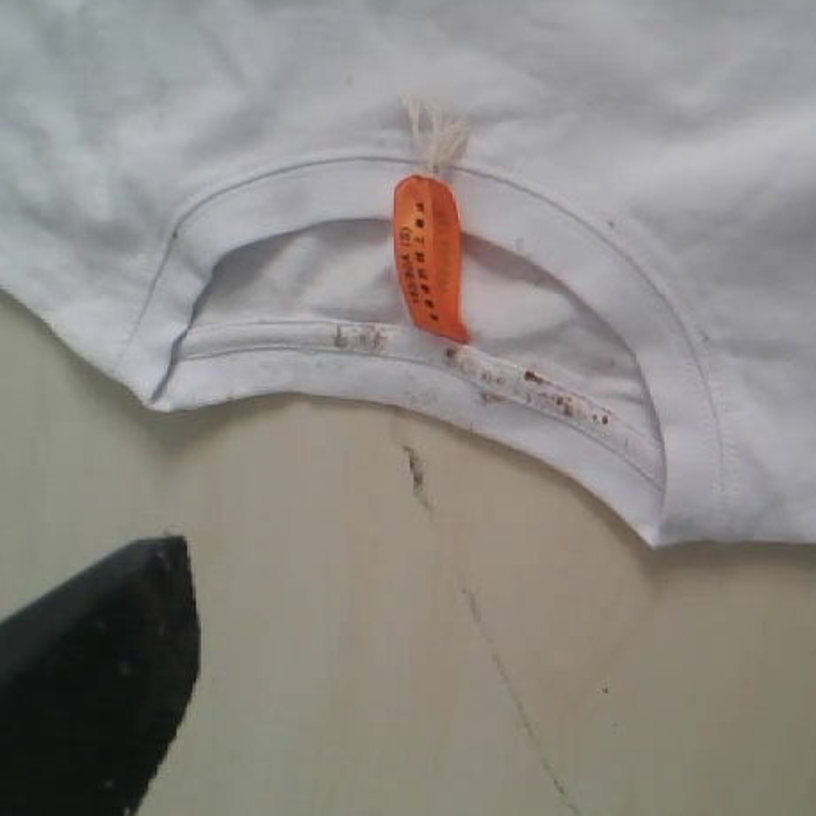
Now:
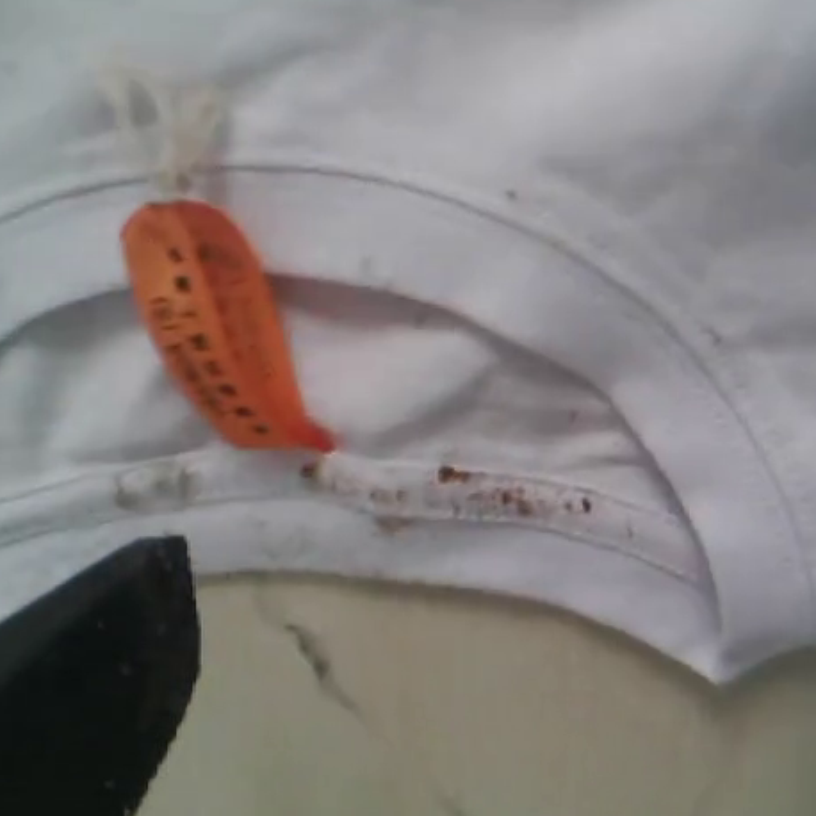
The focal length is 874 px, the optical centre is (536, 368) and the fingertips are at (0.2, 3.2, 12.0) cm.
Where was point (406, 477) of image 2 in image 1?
[505, 371]
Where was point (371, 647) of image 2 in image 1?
[452, 474]
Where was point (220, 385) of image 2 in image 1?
[422, 284]
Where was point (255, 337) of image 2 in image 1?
[445, 265]
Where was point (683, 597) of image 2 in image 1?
[647, 492]
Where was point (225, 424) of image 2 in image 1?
[415, 309]
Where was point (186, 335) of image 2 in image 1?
[414, 251]
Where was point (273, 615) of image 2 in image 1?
[399, 438]
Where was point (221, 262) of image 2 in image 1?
[439, 218]
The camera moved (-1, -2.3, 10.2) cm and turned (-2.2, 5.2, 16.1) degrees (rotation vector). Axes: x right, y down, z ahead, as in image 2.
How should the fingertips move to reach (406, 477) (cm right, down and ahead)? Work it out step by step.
Same point in image 1: (505, 371)
Lens distortion: small
Without the rotation = (505, 371) rotated by (2.2, -5.2, -16.1) degrees = (423, 357)
Parallax in y = 357 - 477 = -120 px
Pixels from centre = 357 - 368 = -11 px
Depth = (focal length * move down - pixels from centre * move ahead) / parallax = (874 * (-2.3) - (-11) * 10.2) / (-120) = (-2010.2 - (-112.2)) / (-120) = -1898 / (-120) = 15.8 cm
Right of the camera = (x - centre x) * depth / focal length = (406 - 536) * 15.8 / 874 = -2.4 cm
Down from the camera = (y - centre y) * depth / focal length = (477 - 368) * 15.8 / 874 = 2.0 cm
Offset = (right, down, depth) - fingertips = (-2.4, 2.0, 15.8) - (0.2, 3.2, 12.0) = (-2.6, -1.2, 3.8) cm
Between the fingers? no
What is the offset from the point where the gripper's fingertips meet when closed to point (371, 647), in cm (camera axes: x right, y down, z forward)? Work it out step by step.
Same point in image 1: (452, 474)
Lens distortion: small
Without the rotation = (452, 474) rotated by (2.2, -5.2, -16.1) degrees = (401, 472)
Parallax in y = 472 - 647 = -175 px
Pixels from centre = 472 - 368 = 104 px
Depth = (focal length * move down - pixels from centre * move ahead) / parallax = (874 * (-2.3) - 104 * 10.2) / (-175) = (-2010.2 - 1060.8) / (-175) = -3071 / (-175) = 17.5 cm
Right of the camera = (x - centre x) * depth / focal length = (371 - 536) * 17.5 / 874 = -3.3 cm
Down from the camera = (y - centre y) * depth / focal length = (647 - 368) * 17.5 / 874 = 5.6 cm
Offset = (right, down, depth) - fingertips = (-3.3, 5.6, 17.5) - (0.2, 3.2, 12.0) = (-3.5, 2.4, 5.5) cm
Between the fingers? no
